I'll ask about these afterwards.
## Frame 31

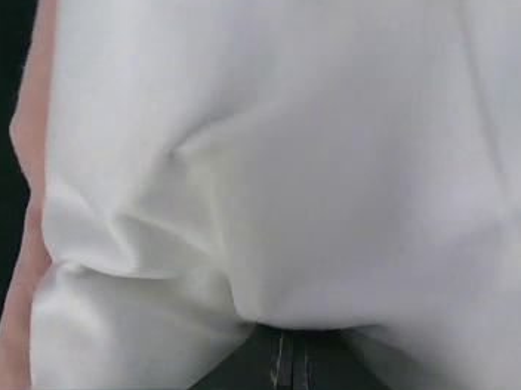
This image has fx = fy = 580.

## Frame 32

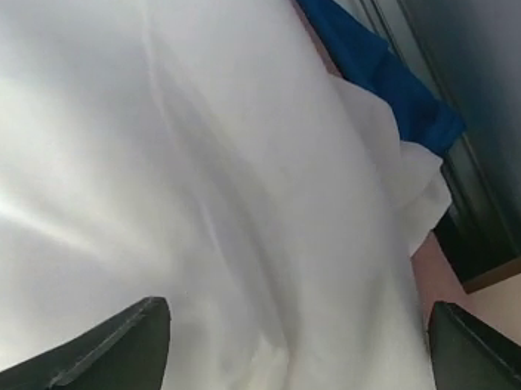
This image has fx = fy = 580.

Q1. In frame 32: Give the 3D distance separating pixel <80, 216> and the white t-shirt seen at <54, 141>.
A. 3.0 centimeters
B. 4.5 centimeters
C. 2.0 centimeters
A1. C

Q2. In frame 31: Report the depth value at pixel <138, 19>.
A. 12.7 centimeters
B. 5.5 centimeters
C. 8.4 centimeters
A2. A

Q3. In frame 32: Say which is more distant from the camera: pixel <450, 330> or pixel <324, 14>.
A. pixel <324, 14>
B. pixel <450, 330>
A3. A

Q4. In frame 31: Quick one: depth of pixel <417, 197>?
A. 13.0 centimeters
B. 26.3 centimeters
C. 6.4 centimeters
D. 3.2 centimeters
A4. A

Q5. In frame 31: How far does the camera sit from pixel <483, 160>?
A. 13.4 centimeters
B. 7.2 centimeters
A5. A

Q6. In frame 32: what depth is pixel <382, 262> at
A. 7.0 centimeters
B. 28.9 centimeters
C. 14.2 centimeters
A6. C

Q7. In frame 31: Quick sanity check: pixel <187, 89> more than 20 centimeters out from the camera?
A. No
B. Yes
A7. A

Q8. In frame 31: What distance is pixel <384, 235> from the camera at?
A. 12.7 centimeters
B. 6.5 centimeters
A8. A

